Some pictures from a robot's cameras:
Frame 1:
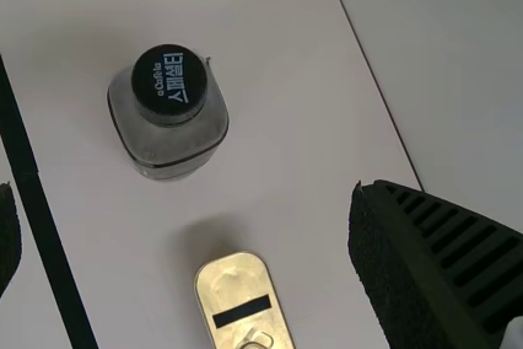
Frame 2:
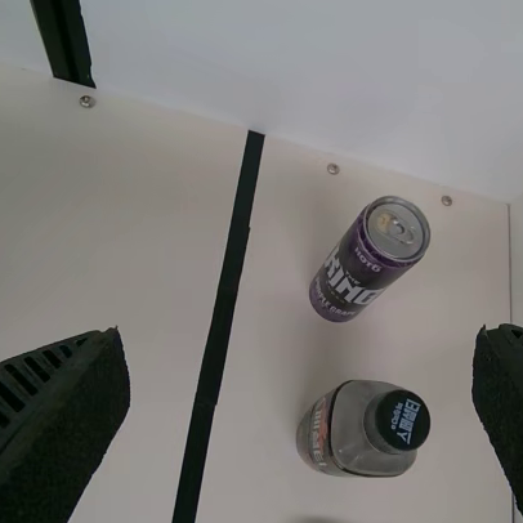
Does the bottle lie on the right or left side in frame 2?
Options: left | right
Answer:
right
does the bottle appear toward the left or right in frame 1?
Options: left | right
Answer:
left
